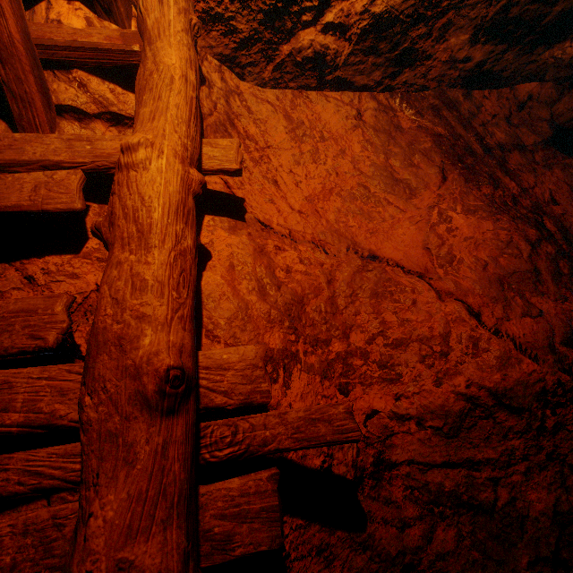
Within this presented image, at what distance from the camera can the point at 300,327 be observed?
174 centimetres

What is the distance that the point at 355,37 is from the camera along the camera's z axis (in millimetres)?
2387

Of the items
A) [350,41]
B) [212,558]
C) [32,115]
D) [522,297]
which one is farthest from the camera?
[350,41]

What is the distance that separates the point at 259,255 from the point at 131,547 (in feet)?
4.65

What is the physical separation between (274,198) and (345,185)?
2.14 ft

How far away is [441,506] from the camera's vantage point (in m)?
1.61

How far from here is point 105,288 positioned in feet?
3.38

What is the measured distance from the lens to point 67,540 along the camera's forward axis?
3.13 ft

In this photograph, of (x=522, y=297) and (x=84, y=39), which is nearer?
(x=84, y=39)

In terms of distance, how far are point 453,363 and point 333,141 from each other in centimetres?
211

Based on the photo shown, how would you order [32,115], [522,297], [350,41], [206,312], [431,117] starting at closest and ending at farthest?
[206,312] < [32,115] < [522,297] < [350,41] < [431,117]

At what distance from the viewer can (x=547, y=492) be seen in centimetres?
169

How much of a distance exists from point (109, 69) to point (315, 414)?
235cm

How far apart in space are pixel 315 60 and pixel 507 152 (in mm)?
2017

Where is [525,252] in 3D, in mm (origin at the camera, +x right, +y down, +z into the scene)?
(1840, -259, 2209)

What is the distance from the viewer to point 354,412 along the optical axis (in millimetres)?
1698

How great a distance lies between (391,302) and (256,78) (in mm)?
2315

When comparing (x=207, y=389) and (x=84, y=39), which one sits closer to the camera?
(x=207, y=389)

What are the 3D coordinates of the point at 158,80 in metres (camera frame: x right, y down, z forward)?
(-0.66, -1.08, 1.49)

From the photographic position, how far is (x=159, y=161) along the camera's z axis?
127cm

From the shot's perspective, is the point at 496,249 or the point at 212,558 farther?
the point at 496,249

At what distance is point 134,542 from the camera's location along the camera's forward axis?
771mm

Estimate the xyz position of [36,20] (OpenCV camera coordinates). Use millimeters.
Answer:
(-1563, -1664, 1790)
